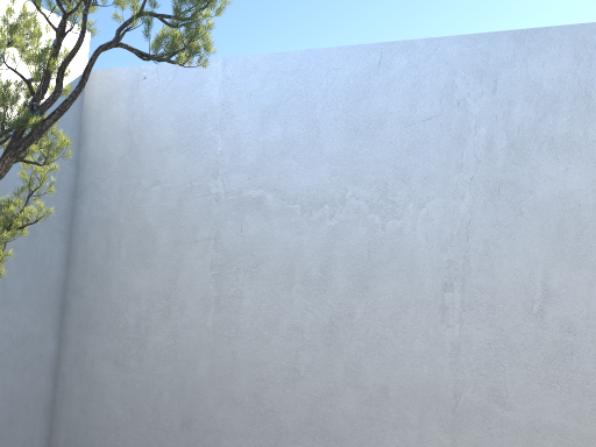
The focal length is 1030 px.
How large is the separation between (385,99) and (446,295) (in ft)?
3.56

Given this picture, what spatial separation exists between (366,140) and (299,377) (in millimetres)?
1301

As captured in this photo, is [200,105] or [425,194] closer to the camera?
[425,194]

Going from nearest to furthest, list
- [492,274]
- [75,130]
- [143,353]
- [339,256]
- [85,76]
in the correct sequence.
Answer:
[85,76]
[492,274]
[339,256]
[143,353]
[75,130]

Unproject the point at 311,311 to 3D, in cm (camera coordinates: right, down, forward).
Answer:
(7, 47, 551)

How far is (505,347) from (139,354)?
7.07ft

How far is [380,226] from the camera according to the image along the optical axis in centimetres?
542

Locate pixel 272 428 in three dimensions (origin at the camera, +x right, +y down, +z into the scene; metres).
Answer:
(-0.13, 1.11, 5.51)

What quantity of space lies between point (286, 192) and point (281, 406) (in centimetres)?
117

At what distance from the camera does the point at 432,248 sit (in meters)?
5.27

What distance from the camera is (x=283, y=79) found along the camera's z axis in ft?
19.1

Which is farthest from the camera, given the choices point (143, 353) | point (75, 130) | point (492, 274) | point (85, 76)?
point (75, 130)

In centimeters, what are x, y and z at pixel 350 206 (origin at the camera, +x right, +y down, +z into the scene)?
(27, -9, 551)

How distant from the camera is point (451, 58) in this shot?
17.7 feet

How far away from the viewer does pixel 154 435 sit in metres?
5.84

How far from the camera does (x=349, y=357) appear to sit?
5370 mm

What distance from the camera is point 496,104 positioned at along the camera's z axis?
5244 mm

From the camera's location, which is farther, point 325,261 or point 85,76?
point 325,261

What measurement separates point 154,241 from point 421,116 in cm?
173

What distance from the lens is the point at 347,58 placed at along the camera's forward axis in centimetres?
566

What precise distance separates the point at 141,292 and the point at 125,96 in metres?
1.23

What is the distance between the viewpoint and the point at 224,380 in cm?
569

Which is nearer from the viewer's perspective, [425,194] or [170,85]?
[425,194]
